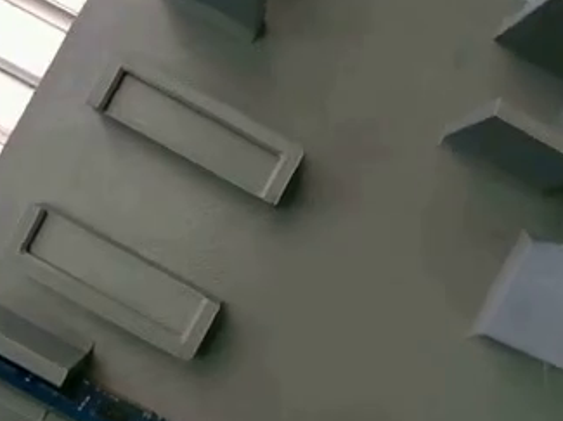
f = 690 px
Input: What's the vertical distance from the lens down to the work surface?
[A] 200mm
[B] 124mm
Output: [A]
